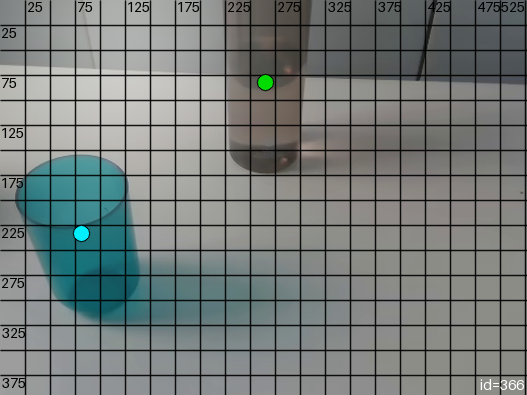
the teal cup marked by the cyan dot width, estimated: 6 centimeters
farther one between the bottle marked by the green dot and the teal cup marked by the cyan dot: the bottle
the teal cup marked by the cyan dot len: 11 centimeters
